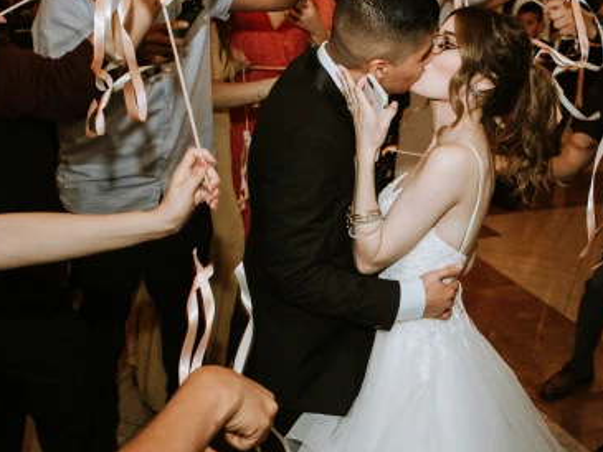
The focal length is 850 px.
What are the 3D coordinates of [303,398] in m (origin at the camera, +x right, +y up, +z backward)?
(0.01, -0.43, -2.15)

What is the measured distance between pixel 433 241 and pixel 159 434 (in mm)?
1175

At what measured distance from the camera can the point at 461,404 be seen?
210 centimetres

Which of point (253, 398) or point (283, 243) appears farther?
point (283, 243)

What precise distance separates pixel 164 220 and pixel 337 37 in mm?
760

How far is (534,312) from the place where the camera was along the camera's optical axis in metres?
4.41

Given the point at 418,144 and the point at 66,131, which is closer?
the point at 66,131

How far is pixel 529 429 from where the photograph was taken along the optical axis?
7.29ft

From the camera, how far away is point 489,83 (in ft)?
7.23

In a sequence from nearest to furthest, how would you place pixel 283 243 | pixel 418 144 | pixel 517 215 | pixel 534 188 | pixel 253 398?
pixel 253 398
pixel 283 243
pixel 534 188
pixel 418 144
pixel 517 215

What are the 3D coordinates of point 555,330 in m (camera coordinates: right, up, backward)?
(1.30, -0.54, -4.24)

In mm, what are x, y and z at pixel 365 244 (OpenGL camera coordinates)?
(159, -47, -2083)

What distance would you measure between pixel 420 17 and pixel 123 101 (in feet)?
3.12

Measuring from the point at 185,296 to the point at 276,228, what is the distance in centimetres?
107

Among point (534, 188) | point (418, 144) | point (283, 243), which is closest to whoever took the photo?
point (283, 243)

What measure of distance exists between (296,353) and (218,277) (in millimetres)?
1351

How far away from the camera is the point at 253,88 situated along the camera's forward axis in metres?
3.30

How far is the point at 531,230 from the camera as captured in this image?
5538mm

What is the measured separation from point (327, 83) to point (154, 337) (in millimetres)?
1728

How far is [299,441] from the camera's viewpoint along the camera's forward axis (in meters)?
2.18

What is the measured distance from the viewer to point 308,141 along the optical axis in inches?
79.0

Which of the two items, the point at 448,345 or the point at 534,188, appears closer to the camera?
the point at 448,345

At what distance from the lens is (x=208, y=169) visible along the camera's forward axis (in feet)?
5.38
